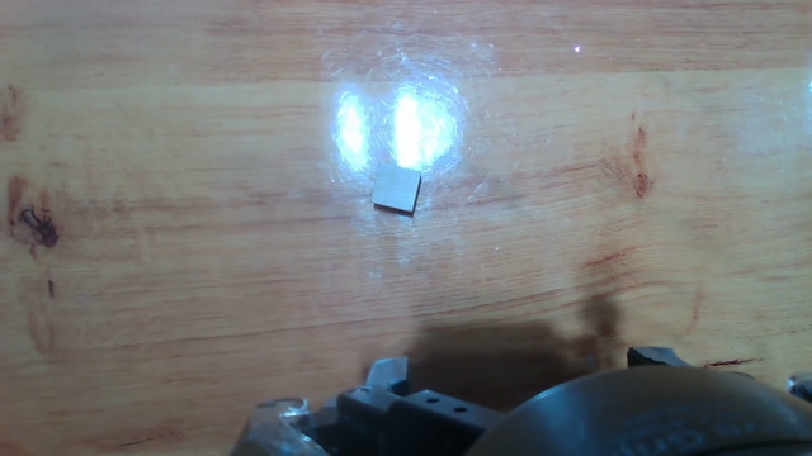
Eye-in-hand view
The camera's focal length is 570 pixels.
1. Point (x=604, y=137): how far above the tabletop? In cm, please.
About 0.0 cm
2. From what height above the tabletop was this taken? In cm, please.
About 42.6 cm
